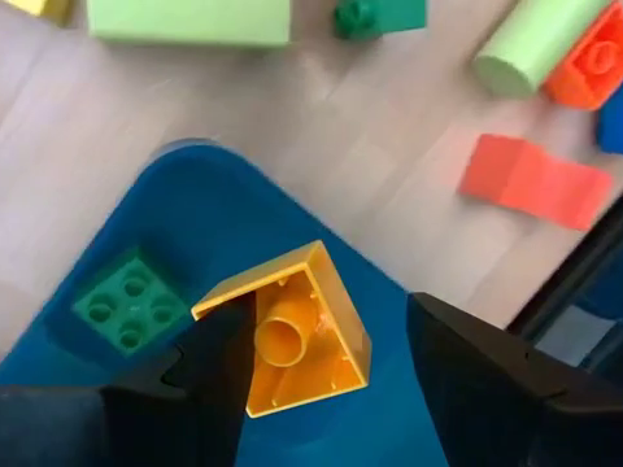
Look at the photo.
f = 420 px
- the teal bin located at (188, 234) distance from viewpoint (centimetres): 18.1
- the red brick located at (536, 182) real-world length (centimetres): 6.7
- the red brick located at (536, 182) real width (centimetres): 3.2
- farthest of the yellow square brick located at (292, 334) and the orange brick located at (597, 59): orange brick
